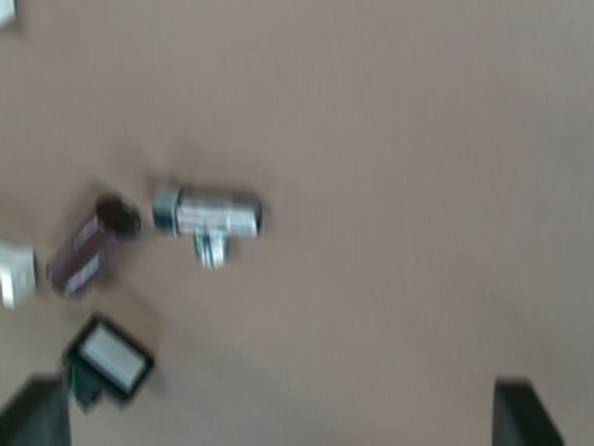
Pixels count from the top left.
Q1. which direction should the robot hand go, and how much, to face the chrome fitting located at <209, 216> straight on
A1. left 53 mm; up 6 mm

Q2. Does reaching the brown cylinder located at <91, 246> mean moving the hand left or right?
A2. left

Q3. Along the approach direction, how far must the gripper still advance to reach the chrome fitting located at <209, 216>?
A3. 224 mm

